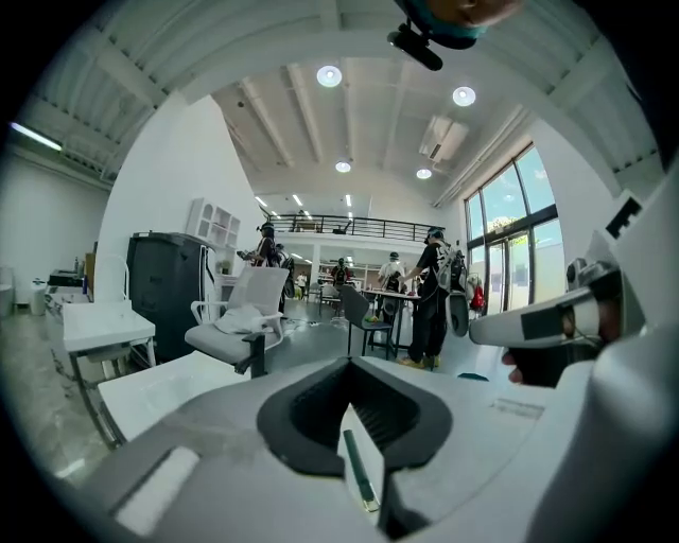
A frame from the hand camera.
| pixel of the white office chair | (239,317) |
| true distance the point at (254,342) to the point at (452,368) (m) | 1.98 |
